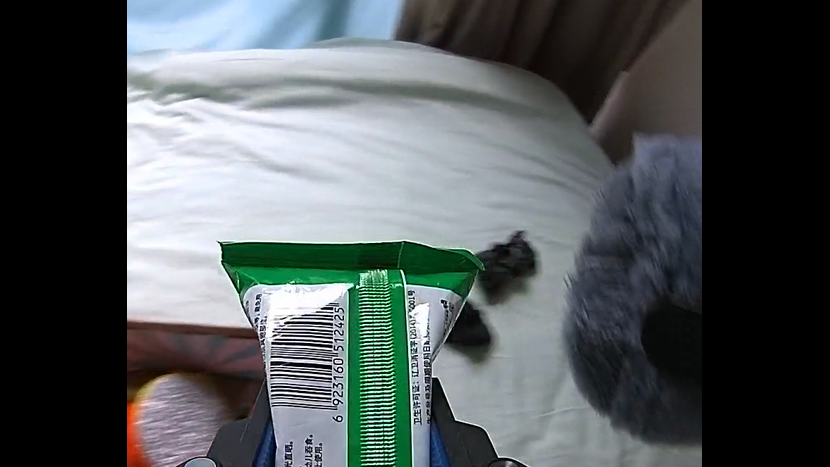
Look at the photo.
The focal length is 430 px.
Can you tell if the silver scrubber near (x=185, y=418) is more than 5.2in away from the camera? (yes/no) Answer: yes
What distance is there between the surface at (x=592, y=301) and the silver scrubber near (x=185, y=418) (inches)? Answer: 13.0in
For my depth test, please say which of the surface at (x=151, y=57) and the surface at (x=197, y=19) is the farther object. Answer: the surface at (x=197, y=19)
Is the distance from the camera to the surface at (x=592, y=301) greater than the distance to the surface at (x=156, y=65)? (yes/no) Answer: no
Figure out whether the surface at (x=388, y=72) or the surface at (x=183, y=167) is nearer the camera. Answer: the surface at (x=183, y=167)
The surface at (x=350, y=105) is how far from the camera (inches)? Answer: 26.1in
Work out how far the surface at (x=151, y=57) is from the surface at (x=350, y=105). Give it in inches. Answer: 14.3in
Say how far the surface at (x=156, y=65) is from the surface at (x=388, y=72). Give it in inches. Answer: 15.3in
